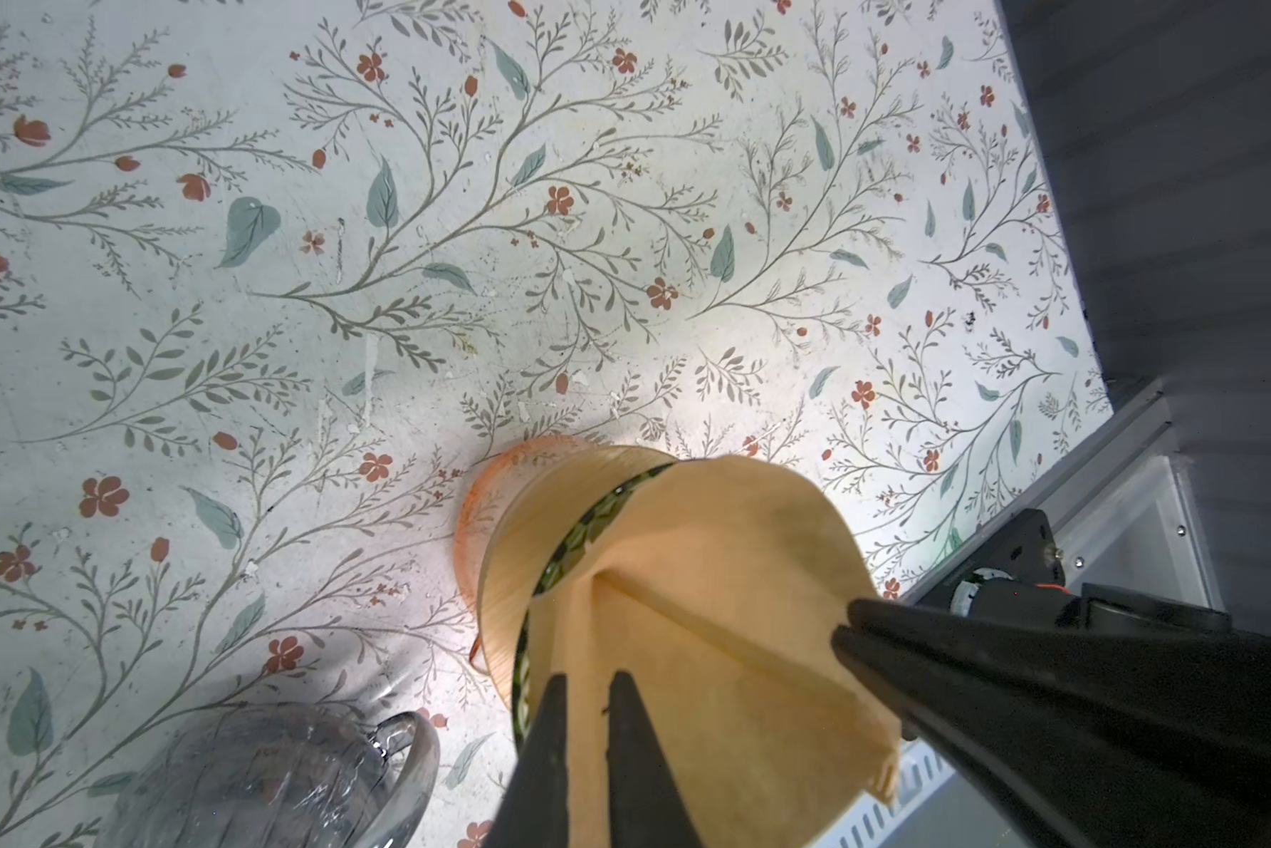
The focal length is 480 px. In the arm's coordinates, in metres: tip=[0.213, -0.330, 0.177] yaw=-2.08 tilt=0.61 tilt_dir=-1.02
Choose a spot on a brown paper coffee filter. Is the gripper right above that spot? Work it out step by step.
Brown paper coffee filter: at (755, 761)
Spot straight below the gripper: (480, 551)
Offset right in the picture ≈ 0.054 m
Offset up in the picture ≈ -0.029 m
Picture right, in the arm's axes = (cos(yaw), sin(yaw)) = (cos(-2.08), sin(-2.08)) = (-0.487, -0.873)
Picture up, in the arm's axes = (-sin(yaw), cos(yaw)) = (0.873, -0.487)
Move = offset right * picture right + offset up * picture up = 0.054 * (-0.487, -0.873) + (-0.029) * (0.873, -0.487) = (-0.052, -0.033) m
New position = tip + move = (0.213, -0.330) + (-0.052, -0.033) = (0.161, -0.363) m
Length of the move = sqrt((-0.052)^2 + (-0.033)^2) = 0.062 m
Lined up (within 0.02 m)? 0.062 >= 0.02, so no
